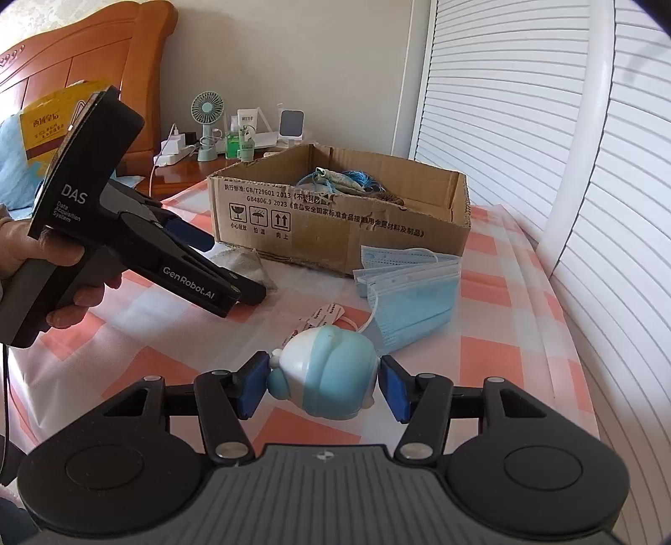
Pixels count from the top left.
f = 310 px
Who's farther from the camera here, the blue-and-white toy at [331, 373] or the checked tablecloth at [524, 356]?

checked tablecloth

Who's farther from the camera here, point [132, 208] or point [129, 55]?

point [129, 55]

Who's farther from the camera here, point [97, 138] or point [287, 236]?

point [287, 236]

Who's farther from the camera here, point [172, 142] or point [591, 313]?

point [172, 142]

I'd like the distance from the camera to point [447, 146]. Give it in cm.

75.0

Now find how far the checked tablecloth at [524, 356] is from the blue-and-white toy at [331, 373]. Give it in cm.

19.2

